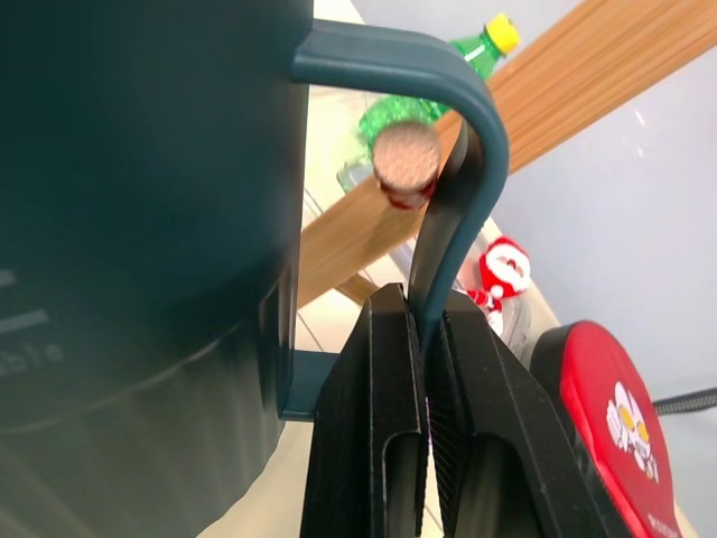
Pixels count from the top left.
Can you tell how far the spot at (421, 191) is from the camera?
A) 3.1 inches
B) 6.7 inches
A
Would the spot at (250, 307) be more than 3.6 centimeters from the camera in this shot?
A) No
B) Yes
B
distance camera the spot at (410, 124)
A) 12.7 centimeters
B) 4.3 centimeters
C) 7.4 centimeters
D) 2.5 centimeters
C
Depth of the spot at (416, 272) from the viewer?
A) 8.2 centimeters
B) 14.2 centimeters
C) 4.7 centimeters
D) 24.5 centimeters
A
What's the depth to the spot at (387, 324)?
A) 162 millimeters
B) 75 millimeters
B
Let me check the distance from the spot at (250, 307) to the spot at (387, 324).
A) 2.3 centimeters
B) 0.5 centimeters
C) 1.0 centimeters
A
